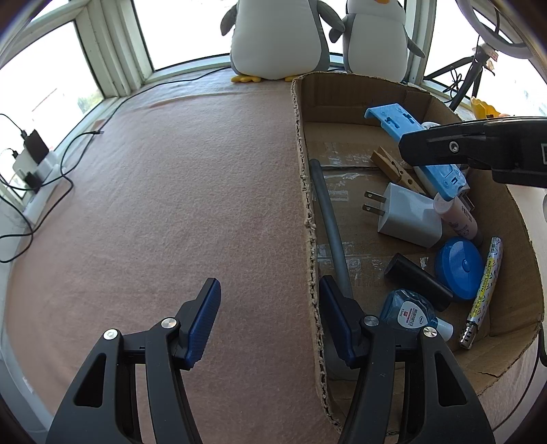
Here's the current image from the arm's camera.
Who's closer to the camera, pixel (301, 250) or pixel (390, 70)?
Pixel (301, 250).
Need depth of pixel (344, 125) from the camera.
20.8 cm.
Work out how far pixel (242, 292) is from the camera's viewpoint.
13.1 cm.
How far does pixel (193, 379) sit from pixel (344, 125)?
27.2 cm.
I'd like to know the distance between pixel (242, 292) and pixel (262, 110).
22.6 cm.
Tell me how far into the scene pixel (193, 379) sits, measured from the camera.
10.2 cm.
